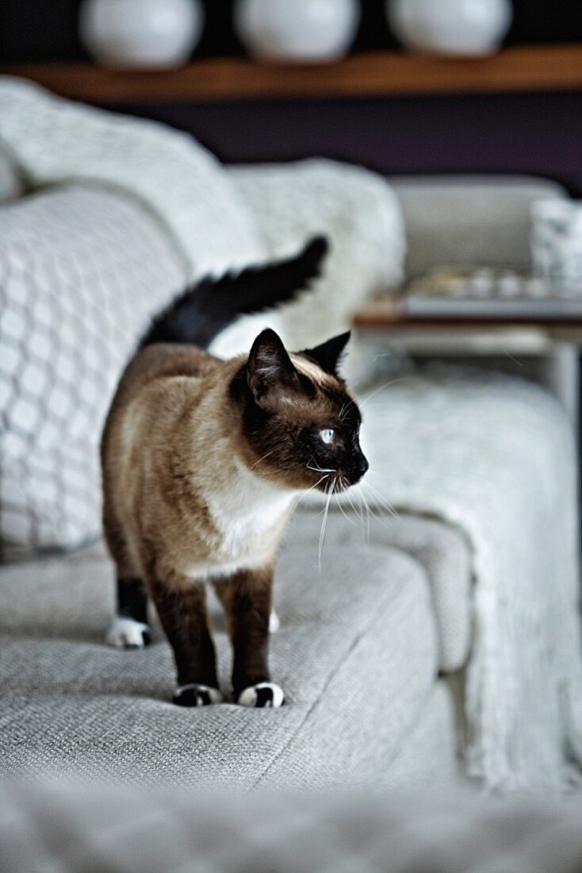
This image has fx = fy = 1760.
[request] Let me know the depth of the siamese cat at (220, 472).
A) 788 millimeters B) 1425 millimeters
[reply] B)
